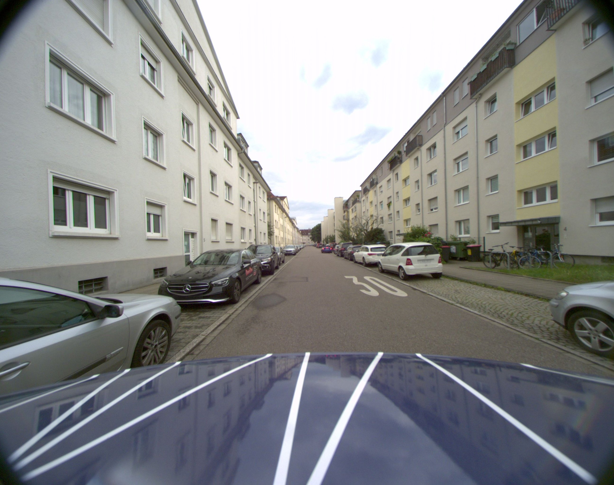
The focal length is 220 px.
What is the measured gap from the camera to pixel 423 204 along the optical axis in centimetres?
2421

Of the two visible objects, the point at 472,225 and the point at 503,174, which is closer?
the point at 503,174

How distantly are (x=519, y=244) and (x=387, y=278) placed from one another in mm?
9763

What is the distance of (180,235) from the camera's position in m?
10.5

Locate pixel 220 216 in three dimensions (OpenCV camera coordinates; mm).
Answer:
(-6127, -1970, 15079)

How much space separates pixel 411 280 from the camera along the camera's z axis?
382 inches

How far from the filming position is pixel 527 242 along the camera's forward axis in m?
13.1

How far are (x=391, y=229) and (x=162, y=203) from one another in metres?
31.3

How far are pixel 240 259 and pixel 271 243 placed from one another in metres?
34.0

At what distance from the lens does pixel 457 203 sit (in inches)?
747

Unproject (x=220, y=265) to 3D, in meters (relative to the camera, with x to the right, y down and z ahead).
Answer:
(-3.18, 0.74, 7.78)

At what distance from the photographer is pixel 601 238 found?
9547 mm

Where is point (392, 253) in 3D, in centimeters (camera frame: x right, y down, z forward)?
(400, 41, 1022)

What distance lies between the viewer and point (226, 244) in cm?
1615

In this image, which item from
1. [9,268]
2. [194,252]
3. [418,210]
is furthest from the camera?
[418,210]

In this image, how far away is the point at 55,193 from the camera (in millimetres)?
5439

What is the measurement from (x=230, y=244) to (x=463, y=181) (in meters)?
19.7

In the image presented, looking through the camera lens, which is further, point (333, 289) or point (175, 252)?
point (175, 252)

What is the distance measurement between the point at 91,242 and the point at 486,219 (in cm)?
2147

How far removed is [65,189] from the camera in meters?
5.64

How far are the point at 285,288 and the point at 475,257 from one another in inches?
492

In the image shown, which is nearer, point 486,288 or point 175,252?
point 486,288

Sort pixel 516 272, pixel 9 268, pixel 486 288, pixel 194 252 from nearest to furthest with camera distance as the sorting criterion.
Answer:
1. pixel 9 268
2. pixel 486 288
3. pixel 516 272
4. pixel 194 252
